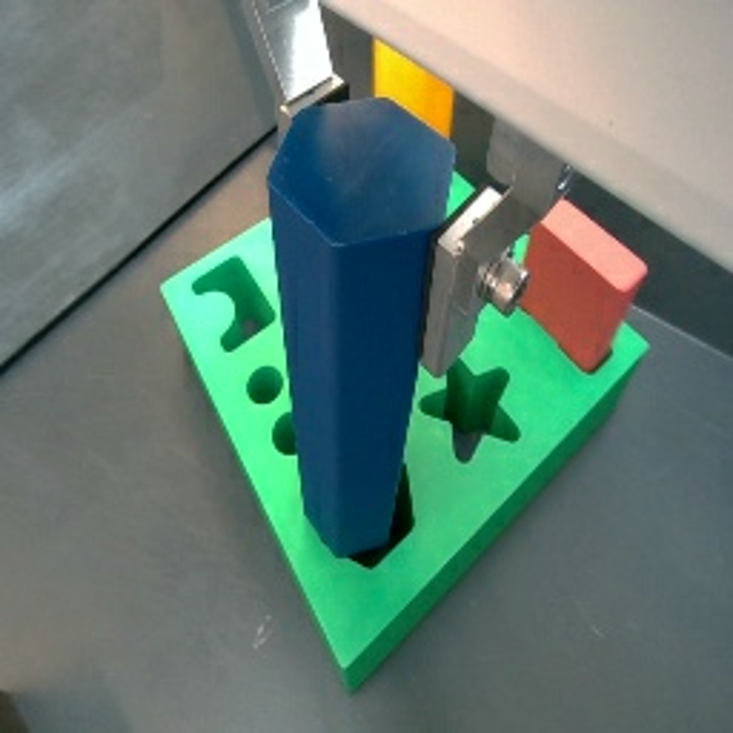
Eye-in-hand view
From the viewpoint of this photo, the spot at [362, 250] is 0.11 m away.
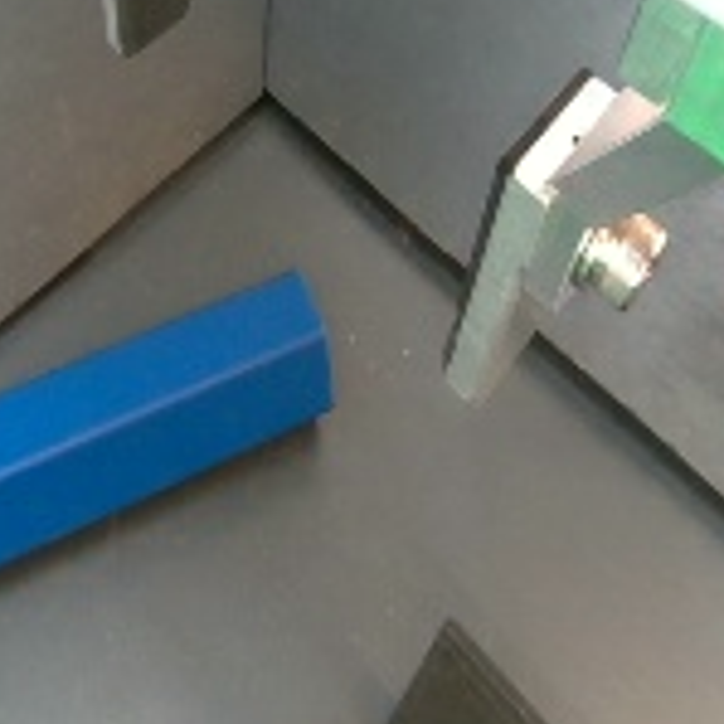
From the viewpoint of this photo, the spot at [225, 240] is 0.36 m away.
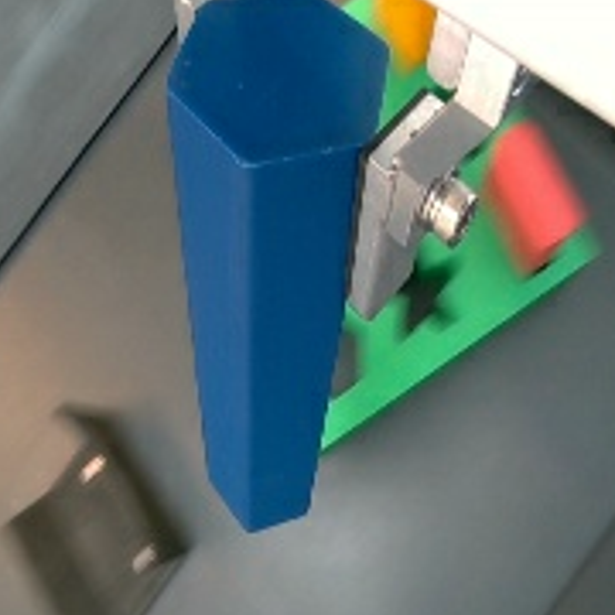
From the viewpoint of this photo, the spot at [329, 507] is 0.43 m away.
